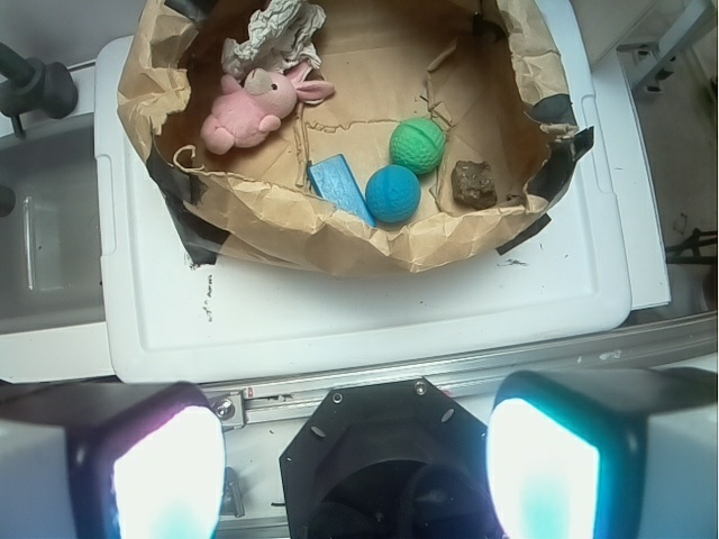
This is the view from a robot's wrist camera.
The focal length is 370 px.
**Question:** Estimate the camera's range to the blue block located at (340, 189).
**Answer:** 28.2 centimeters

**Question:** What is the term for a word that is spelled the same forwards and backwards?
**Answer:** A palindrome

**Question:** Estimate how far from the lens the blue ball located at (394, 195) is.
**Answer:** 26.8 centimeters

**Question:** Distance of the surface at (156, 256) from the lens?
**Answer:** 30.0 centimeters

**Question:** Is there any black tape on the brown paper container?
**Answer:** Yes, there is black tape on the paper container.

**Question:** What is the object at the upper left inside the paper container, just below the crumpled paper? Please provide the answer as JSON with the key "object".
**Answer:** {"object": "pink plush rabbit"}

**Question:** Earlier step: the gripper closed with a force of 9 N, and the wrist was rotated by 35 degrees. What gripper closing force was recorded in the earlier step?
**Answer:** 9 N

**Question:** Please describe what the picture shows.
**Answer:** The picture shows a brown paper container on a white plastic surface, holding a plush toy, two balls, a block, crumpled paper and a brown lump, with parts of a gripper visible at the bottom.

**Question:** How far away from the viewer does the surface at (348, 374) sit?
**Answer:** 29.8 centimeters

